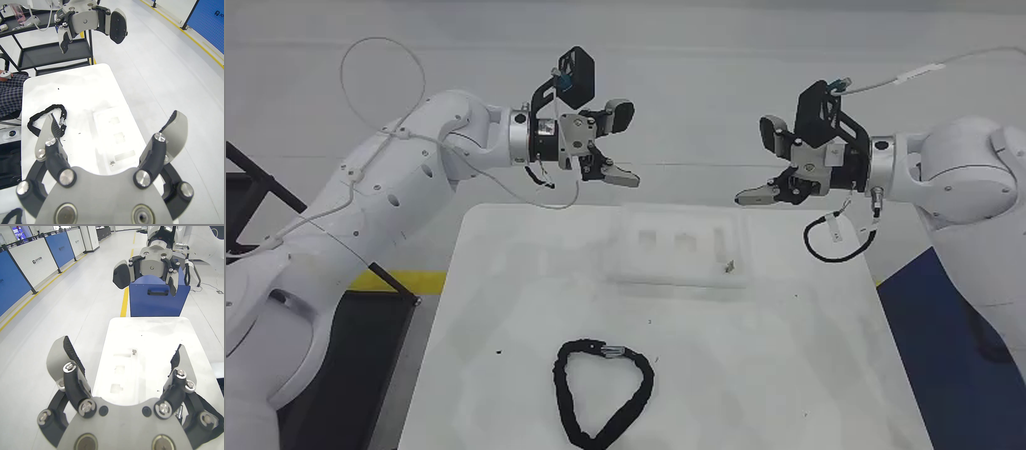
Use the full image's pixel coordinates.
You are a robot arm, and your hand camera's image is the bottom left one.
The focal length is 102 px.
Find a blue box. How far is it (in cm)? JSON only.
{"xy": [157, 300], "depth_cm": 73.9}
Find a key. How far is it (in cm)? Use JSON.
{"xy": [134, 351], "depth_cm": 55.5}
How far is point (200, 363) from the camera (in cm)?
52.6
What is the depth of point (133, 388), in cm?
44.3
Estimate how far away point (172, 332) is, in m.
0.678
